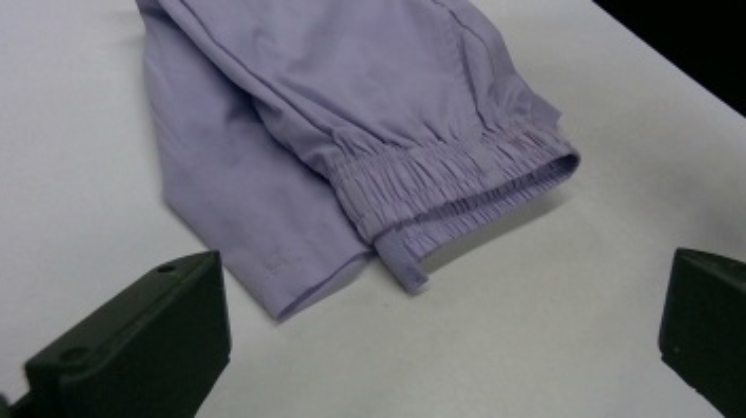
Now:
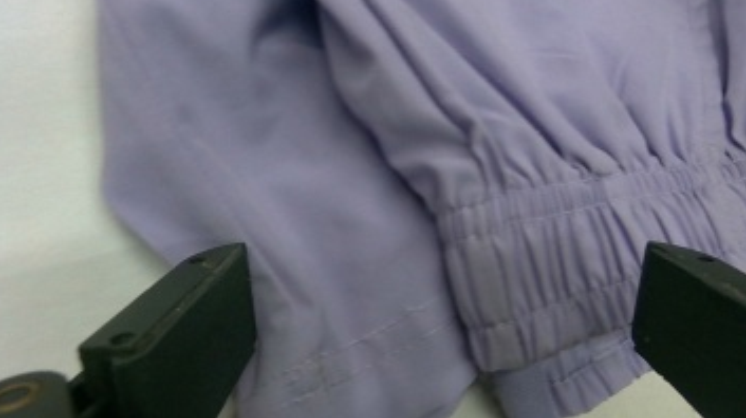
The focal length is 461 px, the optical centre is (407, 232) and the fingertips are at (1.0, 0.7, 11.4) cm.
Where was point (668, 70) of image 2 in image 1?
[445, 103]
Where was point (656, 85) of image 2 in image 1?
[438, 110]
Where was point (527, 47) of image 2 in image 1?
[365, 105]
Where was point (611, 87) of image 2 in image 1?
[411, 114]
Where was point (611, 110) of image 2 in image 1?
[410, 122]
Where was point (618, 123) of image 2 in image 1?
[415, 127]
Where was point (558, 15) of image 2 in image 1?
[377, 88]
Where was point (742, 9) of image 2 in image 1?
[476, 71]
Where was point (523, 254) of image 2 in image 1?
[371, 182]
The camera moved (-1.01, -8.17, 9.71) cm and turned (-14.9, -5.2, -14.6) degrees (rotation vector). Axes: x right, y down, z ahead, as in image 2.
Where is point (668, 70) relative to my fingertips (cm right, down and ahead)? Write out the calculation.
In image 1: (445, 103)
Lens distortion: small
Corrected for the turn = (445, 103) rotated by (14.9, 5.2, 14.6) degrees = (546, -20)
Disparity in x = 546 - 668 = -122 px
Pixels from centre = 546 - 407 = 139 px
Depth = (focal length * move right - pixels from centre * move ahead) / disparity = (461 * (-1.01) - 139 * 9.71) / (-122) = (-465.61 - 1349.69) / (-122) = -1815.3 / (-122) = 14.9 cm
Right of the camera = (x - centre x) * depth / focal length = (668 - 407) * 14.9 / 461 = 8.4 cm
Down from the camera = (y - centre y) * depth / focal length = (70 - 232) * 14.9 / 461 = -5.2 cm
Offset = (right, down, depth) - fingertips = (8.4, -5.2, 14.9) - (1.0, 0.7, 11.4) = (7.4, -5.9, 3.5) cm
Between the fingers? no
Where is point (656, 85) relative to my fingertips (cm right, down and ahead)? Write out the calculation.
In image 1: (438, 110)
Lens distortion: small
Corrected for the turn = (438, 110) rotated by (14.9, 5.2, 14.6) degrees = (536, -13)
Disparity in x = 536 - 656 = -120 px
Pixels from centre = 536 - 407 = 129 px
Depth = (focal length * move right - pixels from centre * move ahead) / disparity = (461 * (-1.01) - 129 * 9.71) / (-120) = (-465.61 - 1252.59) / (-120) = -1718.2 / (-120) = 14.3 cm
Right of the camera = (x - centre x) * depth / focal length = (656 - 407) * 14.3 / 461 = 7.7 cm
Down from the camera = (y - centre y) * depth / focal length = (85 - 232) * 14.3 / 461 = -4.6 cm
Offset = (right, down, depth) - fingertips = (7.7, -4.6, 14.3) - (1.0, 0.7, 11.4) = (6.7, -5.3, 2.9) cm
Between the fingers? no
